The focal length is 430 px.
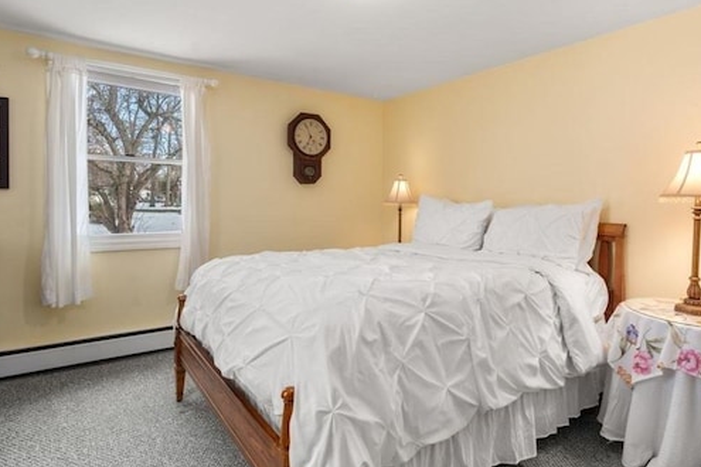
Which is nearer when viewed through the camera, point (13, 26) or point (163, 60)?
point (13, 26)

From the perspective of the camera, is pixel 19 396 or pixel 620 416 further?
pixel 19 396

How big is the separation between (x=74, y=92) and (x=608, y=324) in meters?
3.67

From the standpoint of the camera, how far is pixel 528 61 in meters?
3.05

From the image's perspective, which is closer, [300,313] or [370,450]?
[370,450]

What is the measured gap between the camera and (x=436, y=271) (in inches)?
83.3

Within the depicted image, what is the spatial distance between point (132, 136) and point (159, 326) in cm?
152

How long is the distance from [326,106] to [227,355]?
300 centimetres

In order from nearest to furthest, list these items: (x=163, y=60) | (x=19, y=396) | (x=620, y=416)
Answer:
(x=620, y=416), (x=19, y=396), (x=163, y=60)

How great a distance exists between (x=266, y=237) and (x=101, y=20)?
2.02 metres

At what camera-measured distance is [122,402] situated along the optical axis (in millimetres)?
2669

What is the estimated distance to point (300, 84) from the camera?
4009 mm

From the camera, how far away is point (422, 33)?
272cm

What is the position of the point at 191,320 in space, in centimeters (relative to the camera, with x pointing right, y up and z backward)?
(-84, -46, -238)

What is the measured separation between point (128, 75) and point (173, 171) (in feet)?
2.58

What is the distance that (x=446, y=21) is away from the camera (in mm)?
2535

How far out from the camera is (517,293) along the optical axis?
1.96m

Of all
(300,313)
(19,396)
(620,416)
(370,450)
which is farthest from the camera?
(19,396)

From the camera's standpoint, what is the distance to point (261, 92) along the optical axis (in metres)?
3.89

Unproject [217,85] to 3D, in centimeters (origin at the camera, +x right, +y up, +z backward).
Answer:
(-110, 124, -364)

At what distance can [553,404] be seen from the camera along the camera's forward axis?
2098 millimetres

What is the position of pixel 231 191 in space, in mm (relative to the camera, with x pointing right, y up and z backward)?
(-1022, 368, -3813)

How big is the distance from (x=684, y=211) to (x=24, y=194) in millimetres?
4097
